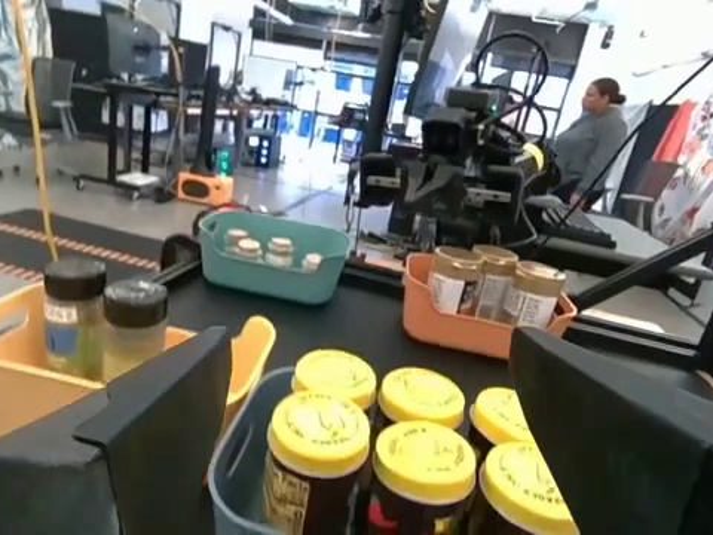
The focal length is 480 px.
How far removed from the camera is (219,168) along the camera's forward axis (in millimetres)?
4505

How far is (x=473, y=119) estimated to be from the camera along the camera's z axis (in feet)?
1.823

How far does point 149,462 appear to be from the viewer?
0.067 m

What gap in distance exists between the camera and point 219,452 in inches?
9.56

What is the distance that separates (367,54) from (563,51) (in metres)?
2.027

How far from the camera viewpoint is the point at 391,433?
0.250m

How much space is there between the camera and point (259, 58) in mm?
5001

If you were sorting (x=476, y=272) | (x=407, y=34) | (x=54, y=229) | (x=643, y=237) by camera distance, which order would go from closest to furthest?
(x=476, y=272)
(x=407, y=34)
(x=643, y=237)
(x=54, y=229)

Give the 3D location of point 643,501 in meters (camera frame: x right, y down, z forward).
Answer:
(0.041, 0.033, 0.070)

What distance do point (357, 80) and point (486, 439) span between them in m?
5.232

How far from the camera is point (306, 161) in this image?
17.020ft

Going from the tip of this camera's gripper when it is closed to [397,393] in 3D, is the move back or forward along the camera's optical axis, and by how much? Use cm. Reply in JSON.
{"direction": "forward", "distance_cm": 16.9}

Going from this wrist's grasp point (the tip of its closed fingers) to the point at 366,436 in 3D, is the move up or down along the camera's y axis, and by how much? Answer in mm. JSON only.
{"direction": "down", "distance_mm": 62}

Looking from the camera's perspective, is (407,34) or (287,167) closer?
(407,34)

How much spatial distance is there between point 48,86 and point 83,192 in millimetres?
908

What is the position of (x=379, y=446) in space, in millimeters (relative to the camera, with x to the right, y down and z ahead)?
(11, 89, 241)

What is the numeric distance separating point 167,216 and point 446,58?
3226mm

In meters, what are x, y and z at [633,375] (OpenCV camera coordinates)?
(0.046, 0.018, 0.082)

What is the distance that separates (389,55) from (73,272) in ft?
2.962

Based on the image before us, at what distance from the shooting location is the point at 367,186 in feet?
1.980

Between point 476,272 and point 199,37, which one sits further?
point 199,37

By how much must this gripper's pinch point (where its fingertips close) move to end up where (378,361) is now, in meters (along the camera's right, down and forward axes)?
(0.020, 0.085, 0.430)

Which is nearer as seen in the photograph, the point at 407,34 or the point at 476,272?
the point at 476,272

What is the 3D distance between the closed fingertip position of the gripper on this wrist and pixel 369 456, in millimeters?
160

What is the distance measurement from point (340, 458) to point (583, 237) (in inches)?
39.45

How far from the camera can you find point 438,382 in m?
0.295

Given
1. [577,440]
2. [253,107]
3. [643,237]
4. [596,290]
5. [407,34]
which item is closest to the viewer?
[577,440]
